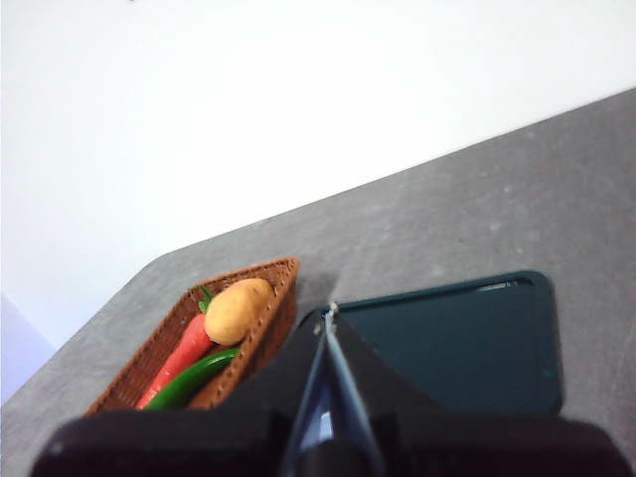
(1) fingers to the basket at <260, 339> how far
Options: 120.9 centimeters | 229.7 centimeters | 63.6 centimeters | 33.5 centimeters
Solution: 33.5 centimeters
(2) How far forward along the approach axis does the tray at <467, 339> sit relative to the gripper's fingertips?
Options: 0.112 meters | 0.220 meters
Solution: 0.220 meters
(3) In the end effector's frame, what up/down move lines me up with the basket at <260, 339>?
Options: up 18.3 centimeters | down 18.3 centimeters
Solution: down 18.3 centimeters
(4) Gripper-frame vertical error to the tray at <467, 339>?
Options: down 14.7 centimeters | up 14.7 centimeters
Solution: down 14.7 centimeters
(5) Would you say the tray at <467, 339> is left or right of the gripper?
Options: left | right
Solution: right
